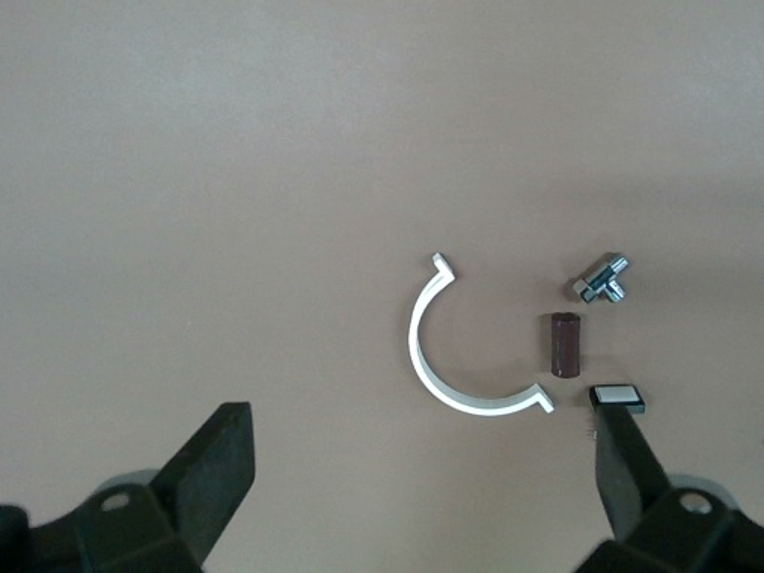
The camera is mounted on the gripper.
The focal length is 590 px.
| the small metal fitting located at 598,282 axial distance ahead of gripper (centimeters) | 42 |
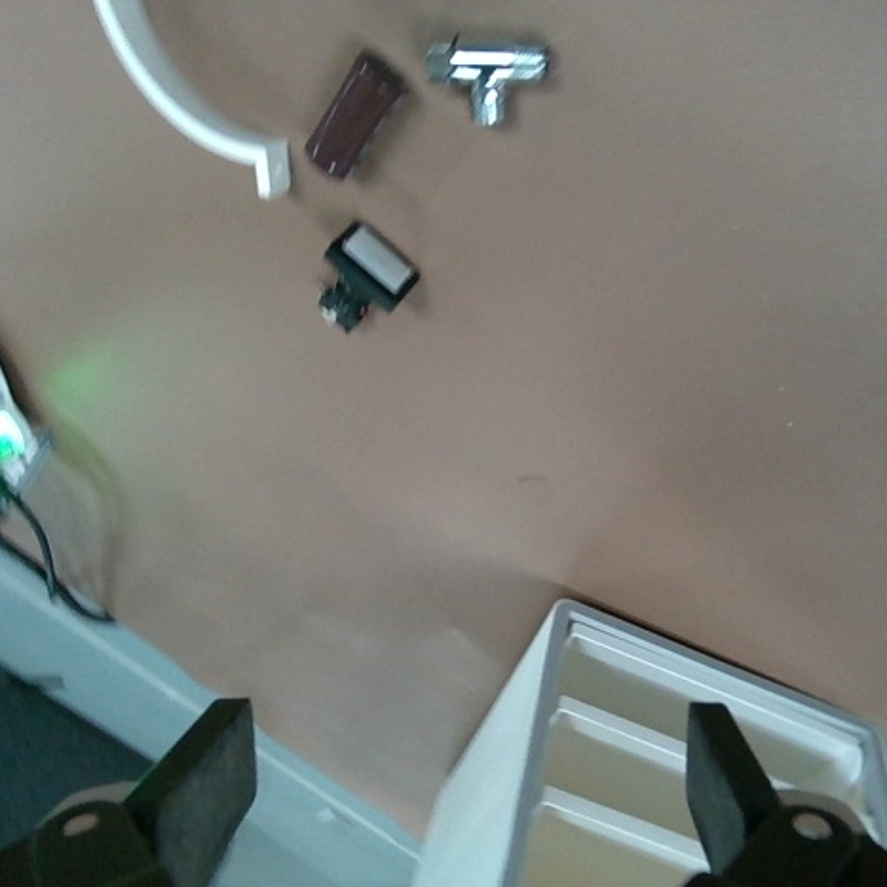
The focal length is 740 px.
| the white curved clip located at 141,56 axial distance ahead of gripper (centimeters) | 25 |
